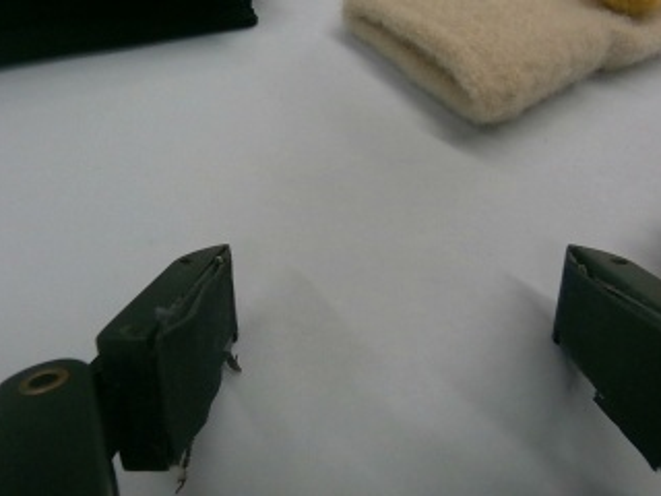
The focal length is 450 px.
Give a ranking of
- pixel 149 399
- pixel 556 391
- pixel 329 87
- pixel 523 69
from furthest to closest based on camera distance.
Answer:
pixel 329 87 > pixel 523 69 > pixel 556 391 > pixel 149 399

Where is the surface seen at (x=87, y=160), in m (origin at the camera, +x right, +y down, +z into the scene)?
(-0.072, -0.026, 0.139)

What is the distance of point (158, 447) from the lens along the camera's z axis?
0.07 metres

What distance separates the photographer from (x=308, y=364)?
10.4 cm

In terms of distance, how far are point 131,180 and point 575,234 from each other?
0.12 meters

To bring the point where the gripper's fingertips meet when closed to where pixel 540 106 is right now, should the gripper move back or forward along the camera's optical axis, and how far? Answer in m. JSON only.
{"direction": "forward", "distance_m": 0.026}

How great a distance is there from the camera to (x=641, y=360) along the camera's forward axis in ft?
0.21

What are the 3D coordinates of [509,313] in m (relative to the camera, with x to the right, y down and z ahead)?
(0.043, 0.016, 0.106)

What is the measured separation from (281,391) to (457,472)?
0.04 m

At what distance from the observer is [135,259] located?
121 mm

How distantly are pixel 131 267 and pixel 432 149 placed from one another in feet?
0.30

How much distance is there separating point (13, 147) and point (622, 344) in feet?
0.55

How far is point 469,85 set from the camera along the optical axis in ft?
0.39

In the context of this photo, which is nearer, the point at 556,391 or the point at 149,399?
the point at 149,399

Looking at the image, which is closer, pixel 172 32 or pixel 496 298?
pixel 496 298

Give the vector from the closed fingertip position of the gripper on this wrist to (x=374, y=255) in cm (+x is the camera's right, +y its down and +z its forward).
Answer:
(-0.4, -0.5, 0.5)

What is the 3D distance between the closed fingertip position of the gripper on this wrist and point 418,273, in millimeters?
7

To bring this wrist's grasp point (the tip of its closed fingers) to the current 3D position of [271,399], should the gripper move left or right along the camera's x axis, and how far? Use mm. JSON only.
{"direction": "left", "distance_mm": 29}

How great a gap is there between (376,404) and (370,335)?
0.61 inches

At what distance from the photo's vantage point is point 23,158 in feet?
0.46

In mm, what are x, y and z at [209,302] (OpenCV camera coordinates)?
(-21, 9, 79)

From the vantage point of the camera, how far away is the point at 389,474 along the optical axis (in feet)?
0.30

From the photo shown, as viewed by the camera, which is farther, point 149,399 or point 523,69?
point 523,69

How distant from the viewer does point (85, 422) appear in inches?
2.14

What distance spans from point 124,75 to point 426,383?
0.14 metres

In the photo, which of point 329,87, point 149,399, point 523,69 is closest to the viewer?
point 149,399

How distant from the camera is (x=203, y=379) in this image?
0.251 ft
